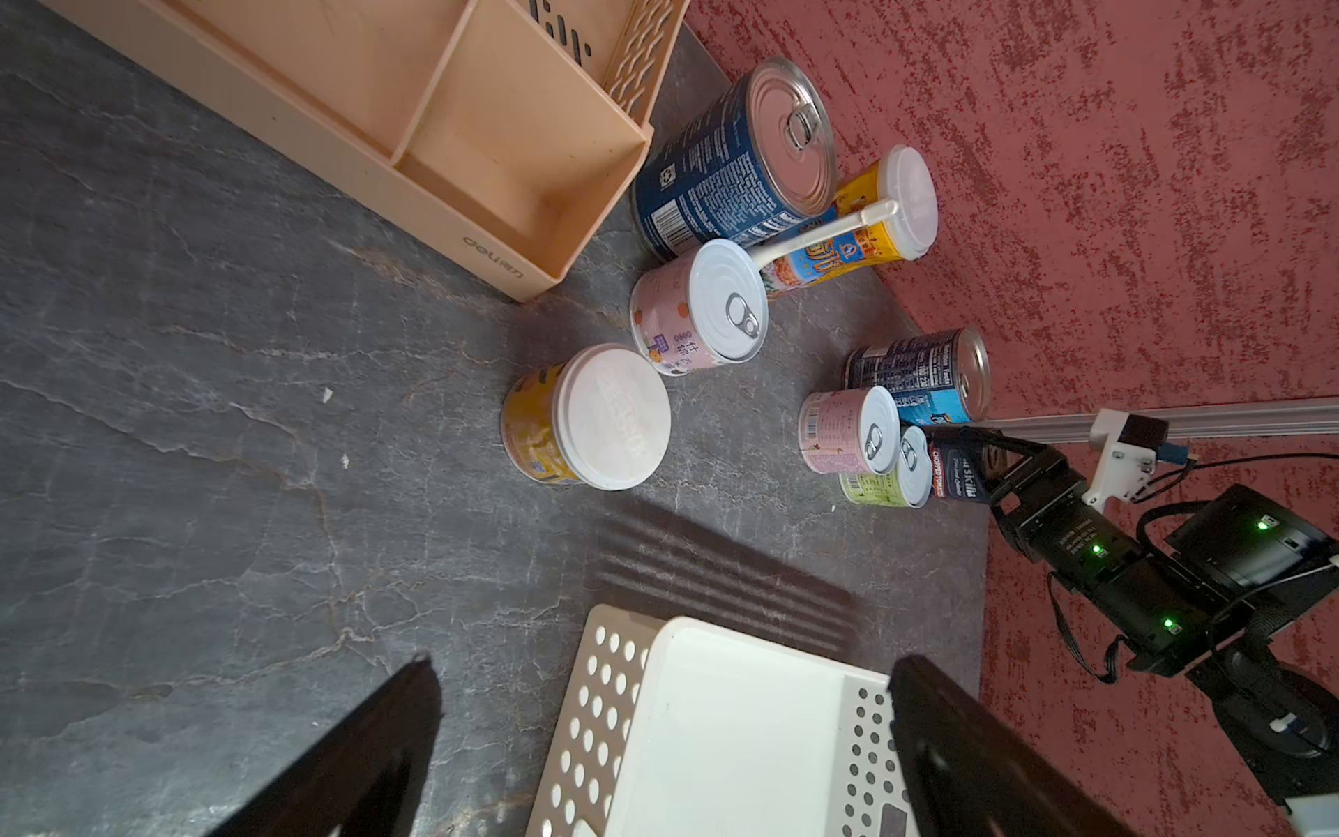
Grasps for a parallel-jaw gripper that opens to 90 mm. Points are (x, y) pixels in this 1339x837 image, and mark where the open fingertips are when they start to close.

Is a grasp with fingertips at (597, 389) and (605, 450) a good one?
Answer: No

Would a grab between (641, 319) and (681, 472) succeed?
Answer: No

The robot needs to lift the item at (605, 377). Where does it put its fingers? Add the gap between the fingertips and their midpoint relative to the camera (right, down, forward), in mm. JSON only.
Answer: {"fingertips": [[575, 334], [598, 508]], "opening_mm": 86, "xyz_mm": [-40, 3, 247]}

